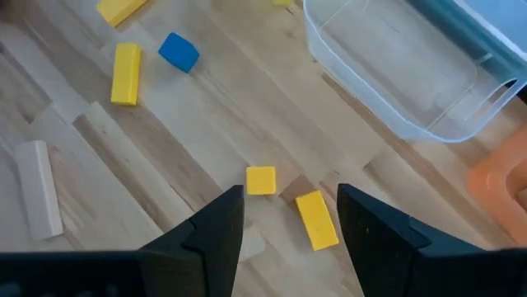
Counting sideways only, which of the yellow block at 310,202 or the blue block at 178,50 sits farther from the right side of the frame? The blue block.
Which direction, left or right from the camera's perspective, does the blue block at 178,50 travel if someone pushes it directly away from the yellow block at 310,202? Left.
